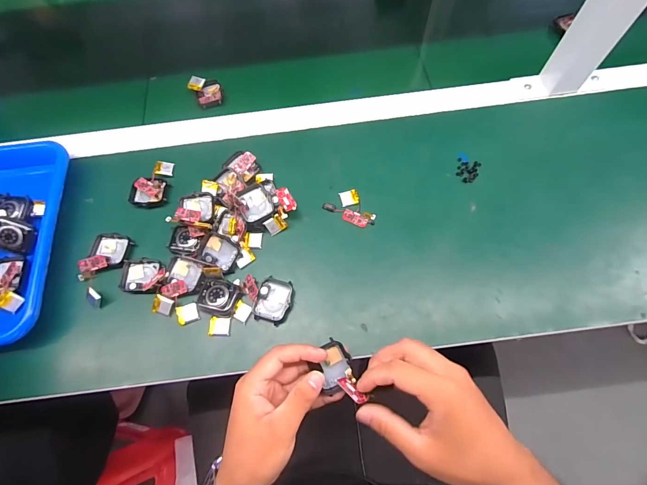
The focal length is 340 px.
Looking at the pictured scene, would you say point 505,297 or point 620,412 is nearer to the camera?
point 505,297

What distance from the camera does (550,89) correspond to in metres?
0.46

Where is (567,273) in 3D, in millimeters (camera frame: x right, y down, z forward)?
(270, 34, 382)

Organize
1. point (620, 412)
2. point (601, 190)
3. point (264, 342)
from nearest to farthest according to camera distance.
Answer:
point (264, 342) < point (601, 190) < point (620, 412)

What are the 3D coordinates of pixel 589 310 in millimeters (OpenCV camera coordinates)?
(276, 70, 356)

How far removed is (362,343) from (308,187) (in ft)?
0.64

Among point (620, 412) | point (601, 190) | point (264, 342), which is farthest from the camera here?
point (620, 412)

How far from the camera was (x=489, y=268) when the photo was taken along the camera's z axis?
1.255 feet

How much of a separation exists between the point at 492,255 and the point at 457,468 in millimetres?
224

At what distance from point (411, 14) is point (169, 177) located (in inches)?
30.56

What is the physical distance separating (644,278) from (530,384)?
0.74m

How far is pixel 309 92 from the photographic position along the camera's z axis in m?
0.62

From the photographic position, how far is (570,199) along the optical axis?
41.1 cm

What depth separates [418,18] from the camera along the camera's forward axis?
0.88 m

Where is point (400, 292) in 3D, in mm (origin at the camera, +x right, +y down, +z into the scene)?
(85, 55, 379)

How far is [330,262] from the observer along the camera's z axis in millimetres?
393

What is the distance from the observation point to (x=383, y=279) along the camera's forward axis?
38.5cm

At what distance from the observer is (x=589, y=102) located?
447 millimetres

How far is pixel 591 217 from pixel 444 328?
224mm

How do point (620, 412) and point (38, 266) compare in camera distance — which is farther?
point (620, 412)

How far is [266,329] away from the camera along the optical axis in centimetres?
36.9

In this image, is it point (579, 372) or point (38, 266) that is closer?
point (38, 266)

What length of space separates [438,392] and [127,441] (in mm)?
888
